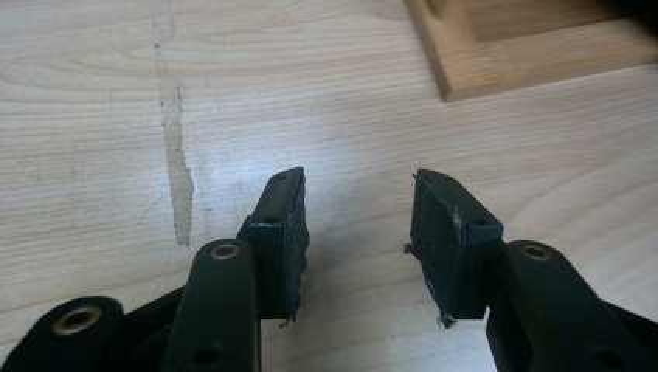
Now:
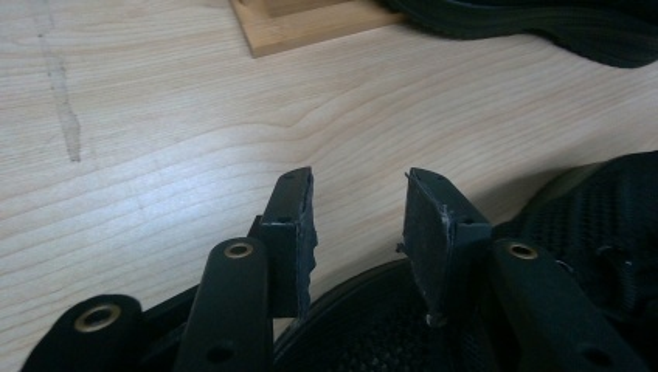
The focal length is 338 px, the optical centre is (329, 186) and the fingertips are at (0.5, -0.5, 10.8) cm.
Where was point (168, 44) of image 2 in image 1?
[321, 69]
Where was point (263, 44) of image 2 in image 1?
[467, 84]
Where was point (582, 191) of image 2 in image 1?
out of view
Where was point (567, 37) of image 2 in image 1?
out of view
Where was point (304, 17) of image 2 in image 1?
[532, 45]
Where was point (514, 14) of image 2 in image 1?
out of view
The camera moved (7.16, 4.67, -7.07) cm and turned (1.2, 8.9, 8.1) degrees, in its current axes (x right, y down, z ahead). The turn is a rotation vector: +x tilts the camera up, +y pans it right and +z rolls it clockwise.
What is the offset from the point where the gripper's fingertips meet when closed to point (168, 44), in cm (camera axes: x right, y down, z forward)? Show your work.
Same point in image 1: (321, 69)
Lens distortion: small
Corrected for the turn = (321, 69) rotated by (-1.2, -8.9, -8.1) degrees = (252, 81)
Parallax in x = 252 - 168 = 84 px
Pixels from centre = 252 - 329 = -77 px
Depth = (focal length · move right - pixels from centre · move ahead) / parallax = (338 · 7.16 - (-77) · (-7.07)) / 84 = (2420.08 - 544.39) / 84 = 1875.69 / 84 = 22.3 cm
Right of the camera ≈ -10.8 cm
Down from the camera ≈ -9.5 cm
Offset = (right, down, depth) - fingertips = (-10.8, -9.5, 22.3) - (0.5, -0.5, 10.8) = (-11.3, -9.0, 11.5) cm
Between the fingers? no
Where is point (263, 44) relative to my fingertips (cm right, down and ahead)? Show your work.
Same point in image 1: (467, 84)
Lens distortion: small
Corrected for the turn = (467, 84) rotated by (-1.2, -8.9, -8.1) degrees = (394, 82)
Parallax in x = 394 - 263 = 131 px
Pixels from centre = 394 - 329 = 65 px
Depth = (focal length · move right - pixels from centre · move ahead) / parallax = (338 · 7.16 - 65 · (-7.07)) / 131 = (2420.08 - (-459.55)) / 131 = 2879.63 / 131 = 22.0 cm
Right of the camera = (x - centre x) · depth / focal length = (263 - 329) · 22.0 / 338 = -4.3 cm
Down from the camera = (y - centre y) · depth / focal length = (44 - 186) · 22.0 / 338 = -9.2 cm
Offset = (right, down, depth) - fingertips = (-4.3, -9.2, 22.0) - (0.5, -0.5, 10.8) = (-4.8, -8.7, 11.2) cm
Between the fingers? no
